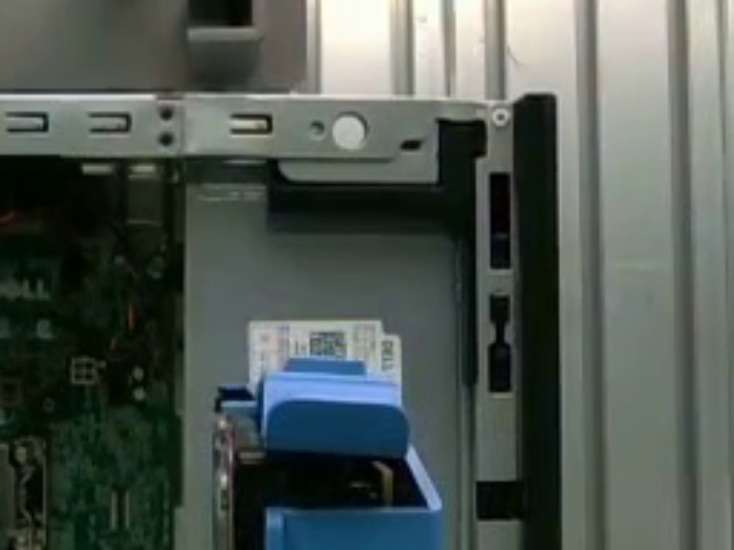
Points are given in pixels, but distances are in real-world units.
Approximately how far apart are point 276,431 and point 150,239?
13.14 inches

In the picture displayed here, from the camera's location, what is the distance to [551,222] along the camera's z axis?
1.035ft

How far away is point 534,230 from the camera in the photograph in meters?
0.315

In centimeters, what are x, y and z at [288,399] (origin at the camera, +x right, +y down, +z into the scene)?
(-0.9, 1.4, 12.6)

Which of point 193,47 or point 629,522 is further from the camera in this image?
point 629,522

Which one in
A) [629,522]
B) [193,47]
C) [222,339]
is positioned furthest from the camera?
[629,522]

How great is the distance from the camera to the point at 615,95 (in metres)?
0.500

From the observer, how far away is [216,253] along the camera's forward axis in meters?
0.315

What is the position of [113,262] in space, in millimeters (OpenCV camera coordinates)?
(-102, -5, 447)

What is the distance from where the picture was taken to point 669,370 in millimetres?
495

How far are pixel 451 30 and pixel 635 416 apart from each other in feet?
0.596

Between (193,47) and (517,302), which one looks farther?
(193,47)

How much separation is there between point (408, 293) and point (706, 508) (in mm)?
237

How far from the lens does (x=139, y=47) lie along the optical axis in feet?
1.529

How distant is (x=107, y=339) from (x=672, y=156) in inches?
9.90

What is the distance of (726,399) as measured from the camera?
498mm

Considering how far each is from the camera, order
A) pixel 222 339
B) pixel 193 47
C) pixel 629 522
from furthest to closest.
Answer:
pixel 629 522 > pixel 193 47 > pixel 222 339

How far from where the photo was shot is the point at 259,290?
0.315m

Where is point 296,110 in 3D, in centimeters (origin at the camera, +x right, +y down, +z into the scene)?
(-1.9, -4.4, 30.6)

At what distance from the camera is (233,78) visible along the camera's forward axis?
18.51 inches

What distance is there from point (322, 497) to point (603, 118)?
39.5cm

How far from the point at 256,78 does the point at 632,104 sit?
16.1 cm
